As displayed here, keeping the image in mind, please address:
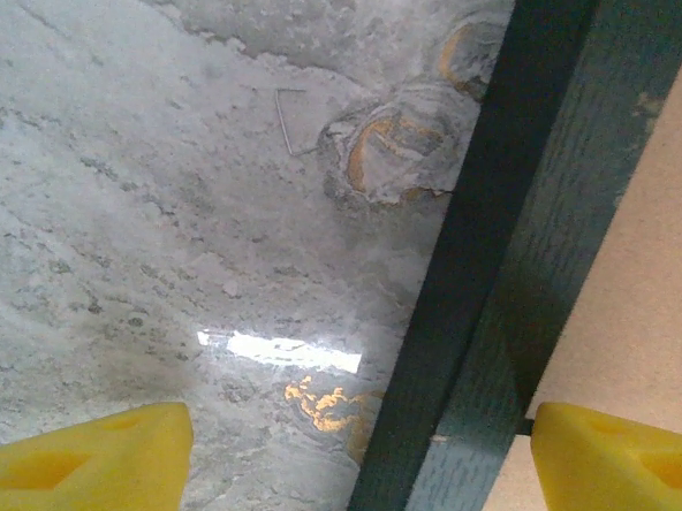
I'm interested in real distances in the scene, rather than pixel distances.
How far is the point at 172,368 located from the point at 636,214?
0.11m

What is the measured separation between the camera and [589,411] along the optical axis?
8.2cm

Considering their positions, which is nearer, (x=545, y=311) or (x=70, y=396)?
(x=545, y=311)

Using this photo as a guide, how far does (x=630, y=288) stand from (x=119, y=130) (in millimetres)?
120

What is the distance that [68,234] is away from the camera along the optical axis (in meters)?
0.09

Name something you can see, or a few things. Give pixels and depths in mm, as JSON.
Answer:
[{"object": "frame bar", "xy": [524, 212], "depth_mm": 71}, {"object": "board", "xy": [661, 269], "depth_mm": 110}]

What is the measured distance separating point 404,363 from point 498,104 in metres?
0.06

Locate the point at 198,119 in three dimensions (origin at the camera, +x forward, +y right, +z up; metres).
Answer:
(0.083, -0.026, 0.025)

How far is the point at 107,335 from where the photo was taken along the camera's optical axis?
0.10 metres

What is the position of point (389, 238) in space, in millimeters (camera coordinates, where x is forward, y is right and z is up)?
(97, 11, 4)

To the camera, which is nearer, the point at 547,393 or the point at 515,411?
the point at 515,411

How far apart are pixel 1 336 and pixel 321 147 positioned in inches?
2.94

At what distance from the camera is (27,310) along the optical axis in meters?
0.09

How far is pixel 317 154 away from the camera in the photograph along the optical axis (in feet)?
0.29

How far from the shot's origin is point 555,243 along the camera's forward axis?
7.3 cm

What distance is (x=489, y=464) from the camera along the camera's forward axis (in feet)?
0.29

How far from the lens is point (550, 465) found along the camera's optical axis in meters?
0.08

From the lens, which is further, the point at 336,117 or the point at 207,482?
the point at 207,482
